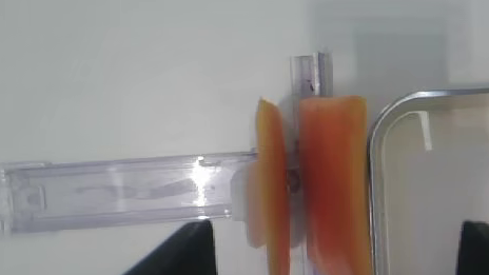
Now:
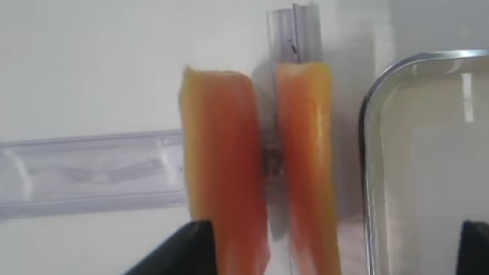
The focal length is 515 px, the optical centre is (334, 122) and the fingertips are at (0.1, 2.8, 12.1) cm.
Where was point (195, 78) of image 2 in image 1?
[270, 105]
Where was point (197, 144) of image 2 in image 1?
[267, 161]
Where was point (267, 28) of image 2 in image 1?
[289, 71]
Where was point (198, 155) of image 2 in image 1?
[268, 170]
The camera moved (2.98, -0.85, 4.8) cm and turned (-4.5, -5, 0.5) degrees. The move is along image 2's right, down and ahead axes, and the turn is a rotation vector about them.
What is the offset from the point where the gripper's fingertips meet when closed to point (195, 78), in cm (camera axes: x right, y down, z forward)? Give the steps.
Match in image 1: (270, 105)
Lens distortion: small
With the camera's turn undone = (270, 105) rotated by (4.5, 5, -0.5) degrees = (315, 65)
Parallax in x = 315 - 195 = 120 px
Pixels from centre = 315 - 334 = -19 px
Depth = (focal length * move right - pixels from centre * move ahead) / parallax = (515 * 2.98 - (-19) * 4.8) / 120 = (1534.7 - (-91.2)) / 120 = 1625.9 / 120 = 13.5 cm
Right of the camera = (x - centre x) * depth / focal length = (195 - 334) * 13.5 / 515 = -3.6 cm
Down from the camera = (y - centre y) * depth / focal length = (78 - 122) * 13.5 / 515 = -1.2 cm
Offset = (right, down, depth) - fingertips = (-3.6, -1.2, 13.5) - (0.1, 2.8, 12.1) = (-3.7, -4.0, 1.4) cm
Would the fingertips close on that exact spot? no
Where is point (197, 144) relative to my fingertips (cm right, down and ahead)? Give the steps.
Match in image 1: (267, 161)
Lens distortion: small
With the camera's turn undone = (267, 161) rotated by (4.5, 5, -0.5) degrees = (313, 121)
Parallax in x = 313 - 197 = 116 px
Pixels from centre = 313 - 334 = -21 px
Depth = (focal length * move right - pixels from centre * move ahead) / parallax = (515 * 2.98 - (-21) * 4.8) / 116 = (1534.7 - (-100.8)) / 116 = 1635.5 / 116 = 14.1 cm
Right of the camera = (x - centre x) * depth / focal length = (197 - 334) * 14.1 / 515 = -3.8 cm
Down from the camera = (y - centre y) * depth / focal length = (144 - 122) * 14.1 / 515 = 0.6 cm
Offset = (right, down, depth) - fingertips = (-3.8, 0.6, 14.1) - (0.1, 2.8, 12.1) = (-3.9, -2.2, 2.0) cm
Would the fingertips close on that exact spot? no
